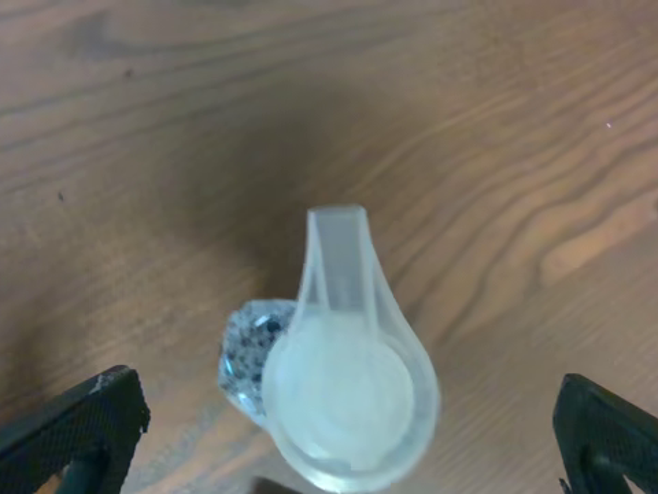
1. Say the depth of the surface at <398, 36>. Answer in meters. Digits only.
0.308
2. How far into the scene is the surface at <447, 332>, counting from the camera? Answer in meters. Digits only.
0.259
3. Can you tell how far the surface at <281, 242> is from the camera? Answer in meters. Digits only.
0.264
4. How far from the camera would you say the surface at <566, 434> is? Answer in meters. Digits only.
0.089
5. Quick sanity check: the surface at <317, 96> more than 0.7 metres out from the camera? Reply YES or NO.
NO
